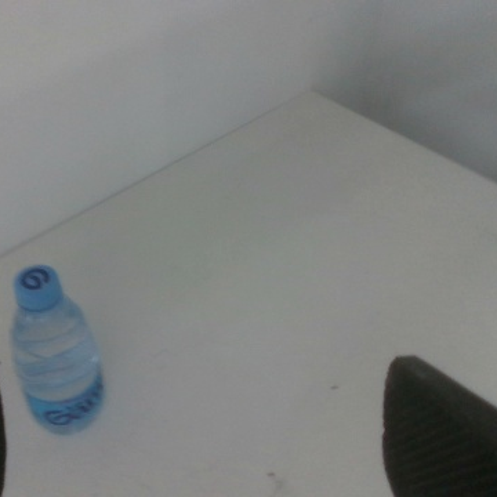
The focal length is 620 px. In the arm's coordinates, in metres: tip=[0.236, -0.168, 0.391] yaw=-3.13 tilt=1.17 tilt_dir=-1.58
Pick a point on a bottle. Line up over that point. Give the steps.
Bottle: at (51, 337)
Spot straight below the gripper: below the image
Error right in the image: about -0.085 m
Error up in the image: about 0.219 m
Image right, in the arm's axes = (cos(yaw), sin(yaw)) = (cos(-3.13), sin(-3.13)) = (-1.000, -0.012)
Image up, in the arm's axes = (-sin(yaw), cos(yaw)) = (0.012, -1.000)
Move = error right * image right + error up * image up = -0.085 * (-1.000, -0.012) + 0.219 * (0.012, -1.000) = (0.088, -0.218) m
Target = tip + move = (0.236, -0.168) + (0.088, -0.218) = (0.324, -0.386) m
Distance to move = sqrt(0.088^2 + (-0.218)^2) = 0.235 m
Lined up to begin with (within 0.02 m)? 0.235 >= 0.02, so no
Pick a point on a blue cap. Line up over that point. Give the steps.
Blue cap: at (36, 283)
Spot straight below the gripper: below the image
Error right in the image: about -0.093 m
Error up in the image: about 0.235 m
Image right, in the arm's axes = (cos(yaw), sin(yaw)) = (cos(-3.13), sin(-3.13)) = (-1.000, -0.012)
Image up, in the arm's axes = (-sin(yaw), cos(yaw)) = (0.012, -1.000)
Move = error right * image right + error up * image up = -0.093 * (-1.000, -0.012) + 0.235 * (0.012, -1.000) = (0.096, -0.234) m
Target = tip + move = (0.236, -0.168) + (0.096, -0.234) = (0.332, -0.402) m
Distance to move = sqrt(0.096^2 + (-0.234)^2) = 0.253 m
Lined up to begin with (within 0.02 m)? 0.253 >= 0.02, so no
